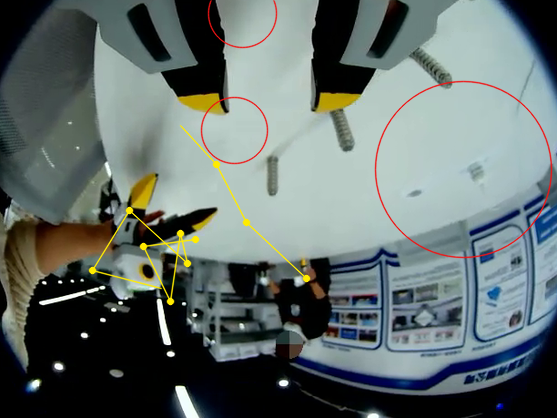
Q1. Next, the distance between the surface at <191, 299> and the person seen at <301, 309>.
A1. Roughly 2562 mm

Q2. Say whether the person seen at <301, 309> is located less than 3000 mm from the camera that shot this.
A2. Yes

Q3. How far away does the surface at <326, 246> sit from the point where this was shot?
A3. Roughly 901 mm

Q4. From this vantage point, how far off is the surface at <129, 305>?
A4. Roughly 4075 mm

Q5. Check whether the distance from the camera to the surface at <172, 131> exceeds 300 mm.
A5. No

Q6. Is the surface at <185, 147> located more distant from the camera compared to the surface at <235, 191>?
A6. No

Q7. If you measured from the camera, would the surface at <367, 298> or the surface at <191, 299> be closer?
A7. The surface at <367, 298>

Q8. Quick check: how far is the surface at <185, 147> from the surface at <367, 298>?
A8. Roughly 2404 mm

